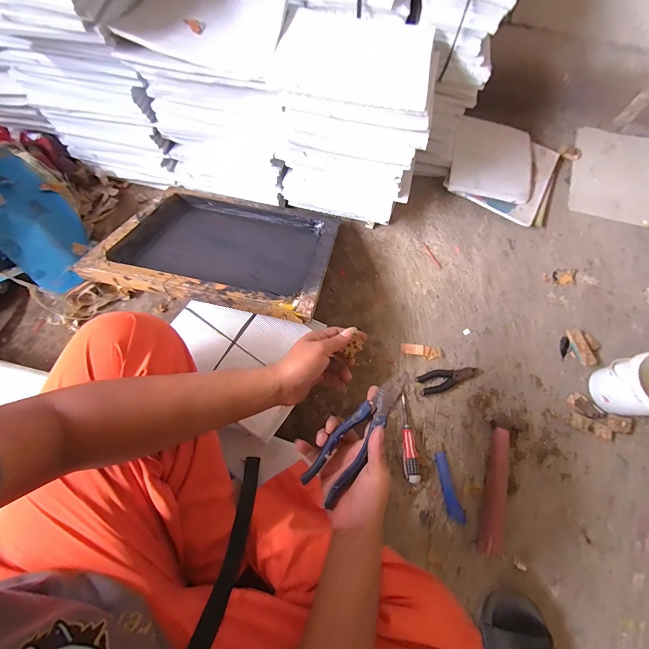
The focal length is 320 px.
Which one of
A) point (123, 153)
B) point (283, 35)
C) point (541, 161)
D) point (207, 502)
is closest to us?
point (207, 502)

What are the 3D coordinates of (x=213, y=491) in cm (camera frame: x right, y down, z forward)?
(-16.2, 24.4, 46.6)

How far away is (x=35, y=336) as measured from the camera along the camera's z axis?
700 millimetres

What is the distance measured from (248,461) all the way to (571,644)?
655 mm

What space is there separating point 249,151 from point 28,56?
410 millimetres

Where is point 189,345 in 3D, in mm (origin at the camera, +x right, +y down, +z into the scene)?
(-247, 39, 587)

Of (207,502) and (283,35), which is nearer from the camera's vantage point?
(207,502)

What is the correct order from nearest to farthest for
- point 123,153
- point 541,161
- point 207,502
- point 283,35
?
point 207,502 → point 283,35 → point 123,153 → point 541,161

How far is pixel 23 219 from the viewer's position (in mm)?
647

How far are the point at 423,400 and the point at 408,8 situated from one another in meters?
0.746

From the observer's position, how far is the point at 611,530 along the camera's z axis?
62.7cm

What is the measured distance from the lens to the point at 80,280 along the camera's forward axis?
0.699 meters

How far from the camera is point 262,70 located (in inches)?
21.74

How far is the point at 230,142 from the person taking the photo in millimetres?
715

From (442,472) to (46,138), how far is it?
117.2cm

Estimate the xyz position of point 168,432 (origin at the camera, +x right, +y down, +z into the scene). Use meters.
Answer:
(-0.174, 0.121, 0.357)

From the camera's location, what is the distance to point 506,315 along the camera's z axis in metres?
0.760

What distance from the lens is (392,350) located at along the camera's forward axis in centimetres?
74.2

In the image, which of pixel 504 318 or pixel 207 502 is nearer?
pixel 207 502

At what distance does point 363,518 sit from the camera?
369mm

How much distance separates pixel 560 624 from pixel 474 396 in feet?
1.355

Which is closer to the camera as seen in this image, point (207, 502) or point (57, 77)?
point (207, 502)

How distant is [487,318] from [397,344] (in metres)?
0.228
